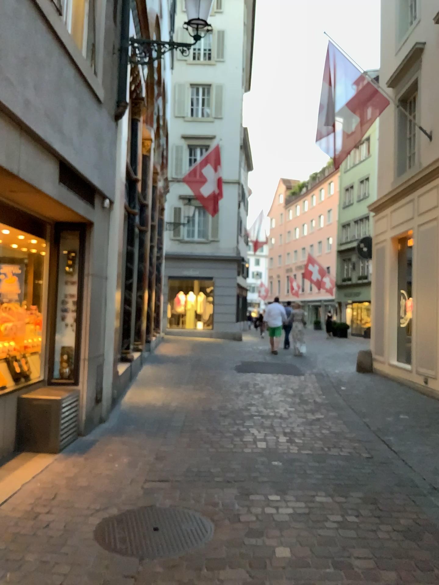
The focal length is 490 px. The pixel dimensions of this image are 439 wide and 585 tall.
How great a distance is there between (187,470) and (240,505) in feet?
2.49

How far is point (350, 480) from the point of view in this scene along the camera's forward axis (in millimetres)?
3809

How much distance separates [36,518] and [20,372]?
1.81 m

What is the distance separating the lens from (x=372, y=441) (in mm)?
4898

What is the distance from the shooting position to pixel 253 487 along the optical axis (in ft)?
11.9

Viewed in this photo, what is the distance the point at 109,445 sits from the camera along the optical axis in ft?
15.0

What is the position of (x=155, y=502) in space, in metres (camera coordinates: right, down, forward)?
(-0.43, 1.48, 3.35)

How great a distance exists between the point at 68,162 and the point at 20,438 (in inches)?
97.5

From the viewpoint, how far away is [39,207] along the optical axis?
4.36 meters

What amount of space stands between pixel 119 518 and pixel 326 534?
1.28 meters

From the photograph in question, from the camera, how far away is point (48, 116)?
3.66 m

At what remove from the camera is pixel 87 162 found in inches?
183

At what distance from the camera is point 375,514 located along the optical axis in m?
3.21

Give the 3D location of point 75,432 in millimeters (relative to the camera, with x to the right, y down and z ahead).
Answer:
(-1440, 1467, 4941)

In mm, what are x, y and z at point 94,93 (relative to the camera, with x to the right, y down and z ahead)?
(-1240, -1912, 4879)

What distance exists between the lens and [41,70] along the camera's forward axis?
11.5 ft
